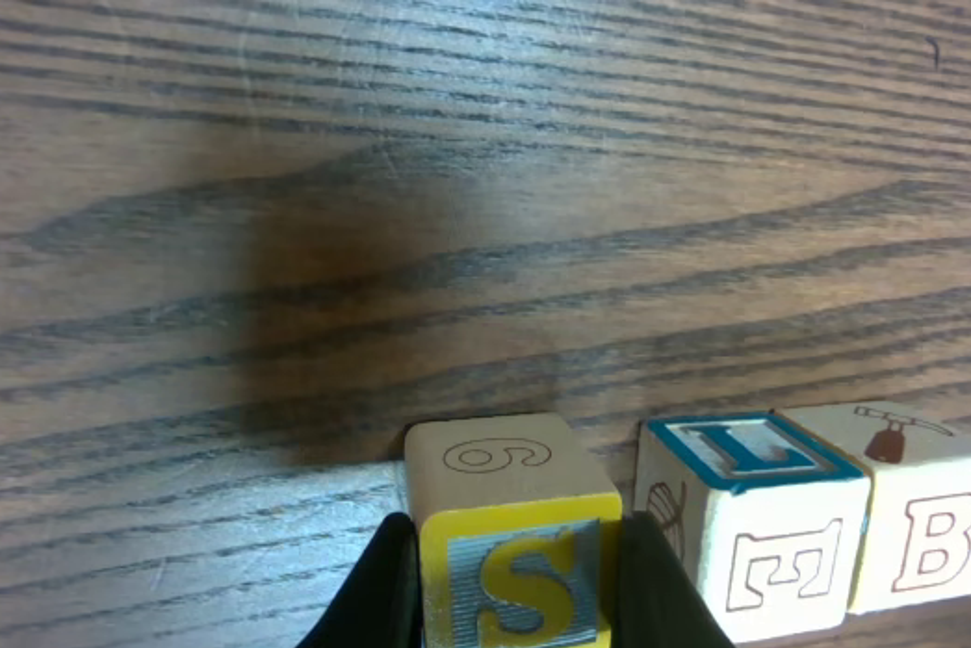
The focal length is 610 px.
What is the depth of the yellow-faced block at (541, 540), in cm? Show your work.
Real span ≈ 2.8 cm
Edge pixels: (420, 550), (615, 534)
Apparent span = √((615 - 420)² + (550 - 534)²) = 196 px
Depth = focal length × real span / apparent span = 610 × 2.8 / 196 = 8.7 cm
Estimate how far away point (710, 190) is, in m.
0.114
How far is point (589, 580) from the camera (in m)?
0.087
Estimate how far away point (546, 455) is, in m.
0.099
